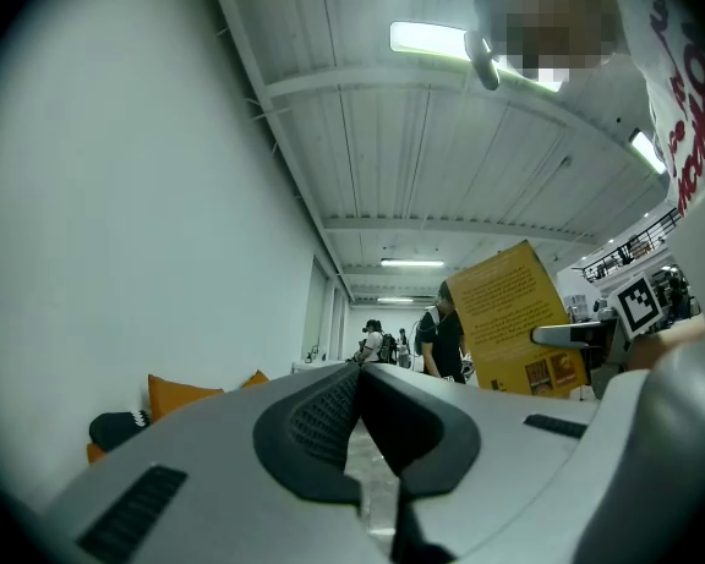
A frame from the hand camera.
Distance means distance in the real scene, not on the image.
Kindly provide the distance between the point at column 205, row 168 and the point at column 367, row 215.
The distance separating the point at column 205, row 168 and the point at column 367, row 215 is roughly 7.4 feet.

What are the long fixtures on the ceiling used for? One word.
Lighting

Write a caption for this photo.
A wide-angle gripper view of a bright indoor space with people working in the background.

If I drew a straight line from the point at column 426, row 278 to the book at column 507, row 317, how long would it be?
distance from the point at column 426, row 278 to the book at column 507, row 317 is roughly 16.1 feet

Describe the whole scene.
A fisheye camera looks past a pale gripper body with dark jaws into a large room with a white ribbed ceiling and bright lights. On the right, a second gripper holds a yellow printed item next to a black-and-white square marker. People stand in the background, and orange cushions sit by the plain wall on the left.

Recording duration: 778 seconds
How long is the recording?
The recording is 778 seconds long.

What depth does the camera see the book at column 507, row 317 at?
Relative to the camera, the book at column 507, row 317 sits at a depth of 0.8 feet.

